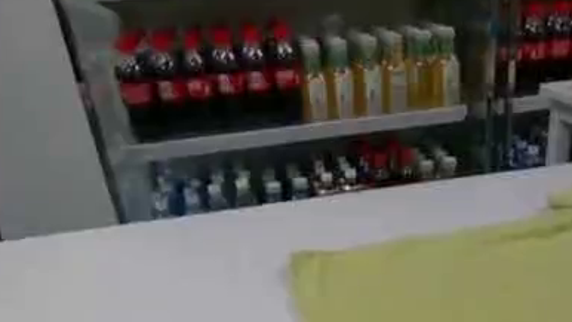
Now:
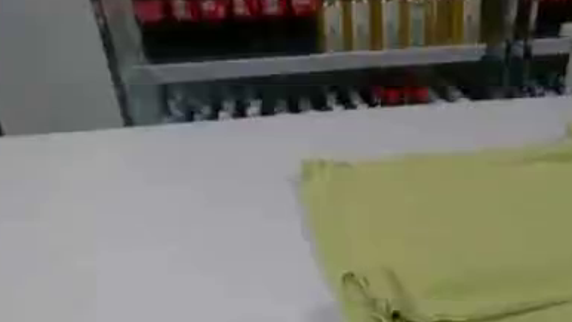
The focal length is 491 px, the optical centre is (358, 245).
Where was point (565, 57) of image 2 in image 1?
[546, 112]
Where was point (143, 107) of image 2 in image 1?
[131, 185]
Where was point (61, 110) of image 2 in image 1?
[51, 188]
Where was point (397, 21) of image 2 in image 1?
[380, 89]
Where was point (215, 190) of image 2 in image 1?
[204, 295]
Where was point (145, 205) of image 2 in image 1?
[132, 317]
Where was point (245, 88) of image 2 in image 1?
[233, 158]
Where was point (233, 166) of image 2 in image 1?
[222, 265]
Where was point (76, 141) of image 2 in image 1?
[62, 242]
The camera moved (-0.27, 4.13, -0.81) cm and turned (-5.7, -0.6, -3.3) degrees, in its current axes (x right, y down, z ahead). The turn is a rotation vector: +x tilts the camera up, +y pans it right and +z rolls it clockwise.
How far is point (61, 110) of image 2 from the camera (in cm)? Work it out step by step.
In image 1: (51, 188)
Lens distortion: small
Without the rotation = (51, 188) rotated by (5.7, 0.6, 3.3) degrees = (58, 121)
Parallax in y = 121 - 110 = 11 px
Pixels from centre = 121 - 245 = -124 px
Depth = (focal length * move down - pixels from centre * move ahead) / parallax = (491 * 4.13 - (-124) * (-0.81)) / 11 = (2027.83 - 100.44) / 11 = 1927.39 / 11 = 175.2 cm
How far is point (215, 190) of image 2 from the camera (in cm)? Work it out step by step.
In image 1: (204, 295)
Lens distortion: small
Without the rotation = (204, 295) rotated by (5.7, 0.6, 3.3) degrees = (209, 237)
Parallax in y = 237 - 190 = 47 px
Pixels from centre = 237 - 245 = -8 px
Depth = (focal length * move down - pixels from centre * move ahead) / parallax = (491 * 4.13 - (-8) * (-0.81)) / 47 = (2027.83 - 6.48) / 47 = 2021.35 / 47 = 43.0 cm
